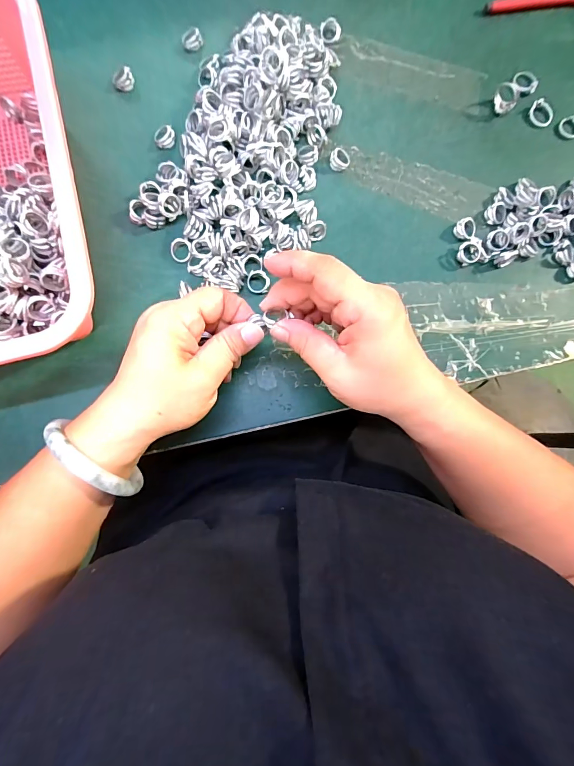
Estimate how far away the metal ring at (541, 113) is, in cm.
33.4
